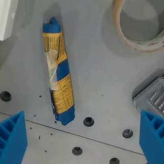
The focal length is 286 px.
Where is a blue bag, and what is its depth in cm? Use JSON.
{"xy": [57, 71], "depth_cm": 40.6}
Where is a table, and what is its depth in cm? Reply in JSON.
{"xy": [95, 80], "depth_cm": 44.6}
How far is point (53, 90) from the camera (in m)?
0.413
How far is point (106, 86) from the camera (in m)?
0.450
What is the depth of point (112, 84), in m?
0.448
